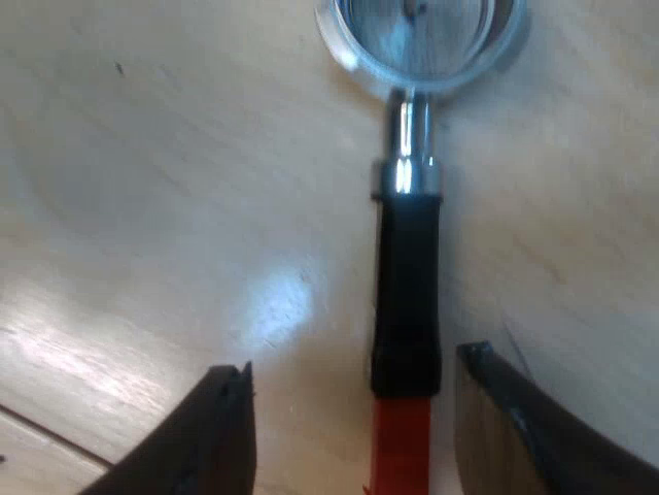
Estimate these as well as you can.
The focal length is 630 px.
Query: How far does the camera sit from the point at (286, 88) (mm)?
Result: Depth: 251 millimeters.
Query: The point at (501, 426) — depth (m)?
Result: Estimated at 0.096 meters.
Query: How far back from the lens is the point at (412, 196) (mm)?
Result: Estimated at 216 millimeters.
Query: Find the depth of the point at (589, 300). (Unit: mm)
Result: Approximately 252 millimeters.
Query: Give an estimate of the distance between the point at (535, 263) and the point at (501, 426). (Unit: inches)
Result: Approximately 6.6 inches.
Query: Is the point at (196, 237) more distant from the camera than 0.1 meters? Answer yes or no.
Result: yes
